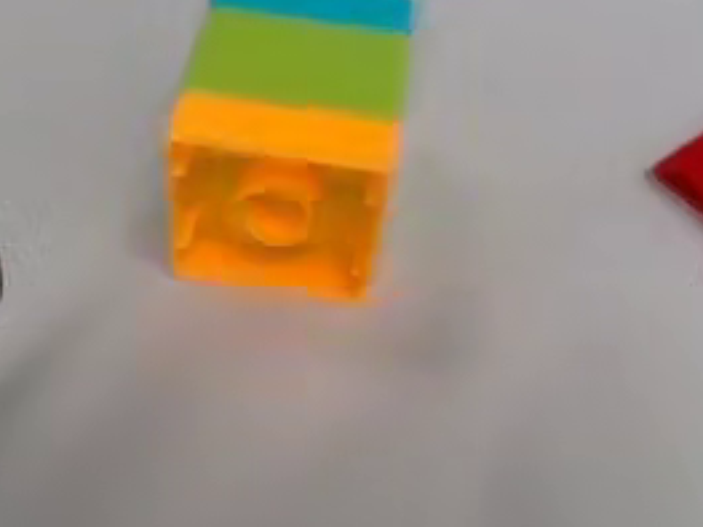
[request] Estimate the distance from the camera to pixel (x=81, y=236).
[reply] From where the picture was taken, pixel (x=81, y=236) is about 0.170 m away.
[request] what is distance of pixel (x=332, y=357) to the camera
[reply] As far as I can tell, pixel (x=332, y=357) is 0.160 m from the camera.
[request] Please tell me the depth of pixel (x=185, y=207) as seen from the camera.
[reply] The distance from the camera to pixel (x=185, y=207) is 0.151 m.
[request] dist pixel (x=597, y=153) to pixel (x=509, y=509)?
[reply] The vector from pixel (x=597, y=153) to pixel (x=509, y=509) has a length of 0.074 m.
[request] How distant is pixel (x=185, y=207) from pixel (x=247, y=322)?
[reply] Measured point to point, pixel (x=247, y=322) and pixel (x=185, y=207) are 0.022 m apart.
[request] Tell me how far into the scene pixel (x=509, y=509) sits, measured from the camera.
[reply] As far as I can tell, pixel (x=509, y=509) is 0.144 m from the camera.
